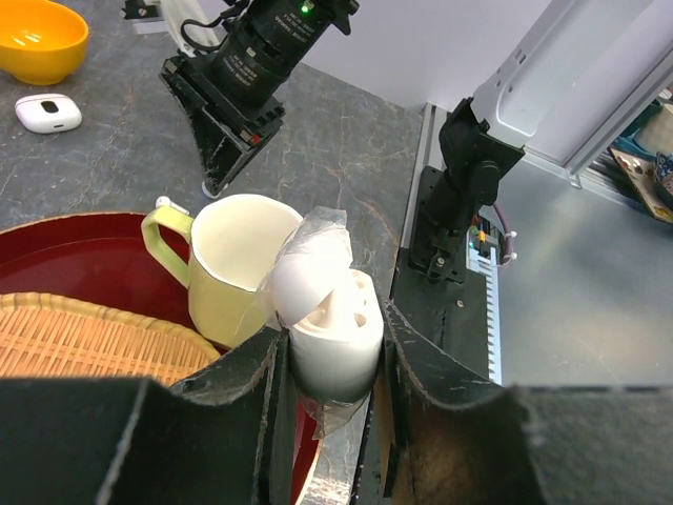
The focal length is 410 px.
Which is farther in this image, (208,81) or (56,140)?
(56,140)

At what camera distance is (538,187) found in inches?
26.72

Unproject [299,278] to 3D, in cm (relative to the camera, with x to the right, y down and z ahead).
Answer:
(-1.1, 0.6, 10.1)

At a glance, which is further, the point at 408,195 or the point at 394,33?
the point at 394,33

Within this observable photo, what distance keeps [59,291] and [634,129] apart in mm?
1103

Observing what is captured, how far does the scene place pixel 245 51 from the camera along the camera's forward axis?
0.32 m

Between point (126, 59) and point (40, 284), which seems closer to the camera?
point (40, 284)

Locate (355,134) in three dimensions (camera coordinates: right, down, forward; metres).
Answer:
(0.020, -0.177, 0.607)

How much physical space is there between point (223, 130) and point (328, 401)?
309 millimetres

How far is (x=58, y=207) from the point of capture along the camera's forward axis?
371mm

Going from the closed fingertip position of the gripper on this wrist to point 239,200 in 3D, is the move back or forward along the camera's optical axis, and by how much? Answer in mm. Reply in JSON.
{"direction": "forward", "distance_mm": 140}

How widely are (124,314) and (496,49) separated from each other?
0.66m

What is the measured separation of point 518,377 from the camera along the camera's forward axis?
418mm

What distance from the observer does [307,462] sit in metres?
0.28

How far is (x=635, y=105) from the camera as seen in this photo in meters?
0.66

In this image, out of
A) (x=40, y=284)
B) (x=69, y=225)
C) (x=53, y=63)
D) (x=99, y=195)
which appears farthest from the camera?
(x=53, y=63)

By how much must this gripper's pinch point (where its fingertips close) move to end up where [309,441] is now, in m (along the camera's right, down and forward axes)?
(-0.022, 0.116, 0.146)

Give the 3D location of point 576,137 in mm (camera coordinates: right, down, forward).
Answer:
(416, -207, 725)

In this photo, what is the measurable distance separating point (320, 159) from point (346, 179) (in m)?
0.04

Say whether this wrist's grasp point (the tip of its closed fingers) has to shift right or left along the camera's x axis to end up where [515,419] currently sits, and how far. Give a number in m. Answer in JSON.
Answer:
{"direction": "right", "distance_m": 0.016}

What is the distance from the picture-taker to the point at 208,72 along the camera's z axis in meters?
0.34

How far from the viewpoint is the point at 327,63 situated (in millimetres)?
723

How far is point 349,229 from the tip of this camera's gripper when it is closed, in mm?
330

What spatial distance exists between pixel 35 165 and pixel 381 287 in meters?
0.36

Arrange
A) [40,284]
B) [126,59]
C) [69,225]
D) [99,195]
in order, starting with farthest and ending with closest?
[126,59] → [99,195] → [69,225] → [40,284]

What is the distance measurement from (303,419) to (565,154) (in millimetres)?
695

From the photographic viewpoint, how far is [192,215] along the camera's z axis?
1.366 ft
